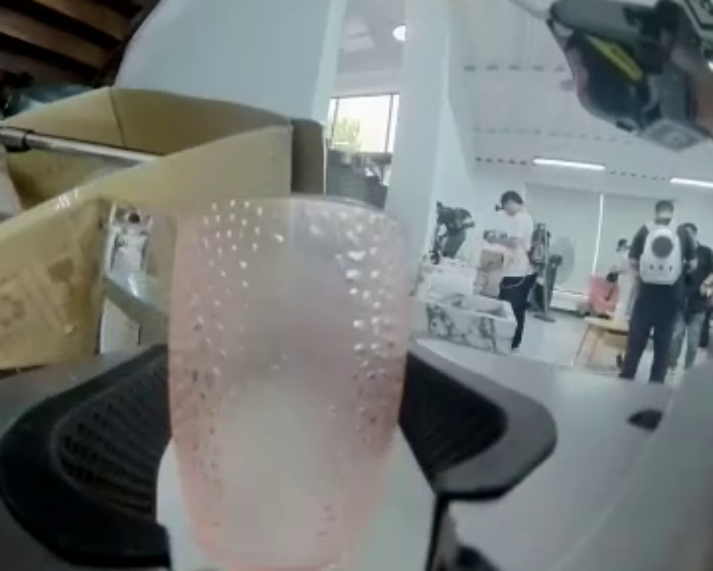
**Question:** Where in the image can you see the pink dimpled translucent cup? Answer "skip" if you can't see it.
**Answer:** (291,382)

